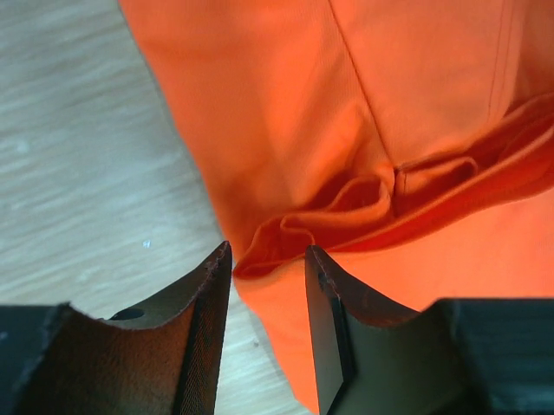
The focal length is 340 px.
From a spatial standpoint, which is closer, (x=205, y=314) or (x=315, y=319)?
(x=205, y=314)

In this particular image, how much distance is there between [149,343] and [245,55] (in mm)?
127

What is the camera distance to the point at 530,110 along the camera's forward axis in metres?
0.17

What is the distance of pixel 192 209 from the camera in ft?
0.59

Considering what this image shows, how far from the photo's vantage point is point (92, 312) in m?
0.20

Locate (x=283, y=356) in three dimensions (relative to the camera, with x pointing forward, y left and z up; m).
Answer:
(0.216, -0.004, -0.095)

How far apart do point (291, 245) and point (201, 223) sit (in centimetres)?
5.1

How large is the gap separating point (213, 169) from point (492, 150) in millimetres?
139

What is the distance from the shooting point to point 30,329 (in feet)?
0.10

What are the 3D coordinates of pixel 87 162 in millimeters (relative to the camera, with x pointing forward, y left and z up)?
(159, 89, 21)

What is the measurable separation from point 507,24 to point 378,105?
6.7cm

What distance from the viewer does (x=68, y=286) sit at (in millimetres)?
186

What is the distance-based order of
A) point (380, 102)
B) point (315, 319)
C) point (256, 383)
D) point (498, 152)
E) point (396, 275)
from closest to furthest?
point (315, 319) < point (380, 102) < point (498, 152) < point (396, 275) < point (256, 383)

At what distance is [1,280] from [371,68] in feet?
0.69

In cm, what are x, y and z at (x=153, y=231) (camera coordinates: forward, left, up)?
(18.0, 6.6, -1.3)

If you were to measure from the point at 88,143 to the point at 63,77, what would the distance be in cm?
2.9

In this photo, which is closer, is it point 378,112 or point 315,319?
point 315,319

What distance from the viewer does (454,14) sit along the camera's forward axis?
0.14 metres

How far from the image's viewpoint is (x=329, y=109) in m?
0.15

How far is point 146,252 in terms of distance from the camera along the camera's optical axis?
0.607 ft

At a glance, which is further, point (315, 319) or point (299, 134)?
point (299, 134)

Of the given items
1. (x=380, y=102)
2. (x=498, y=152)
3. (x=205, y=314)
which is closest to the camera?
(x=205, y=314)

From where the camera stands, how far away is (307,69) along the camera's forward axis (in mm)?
148
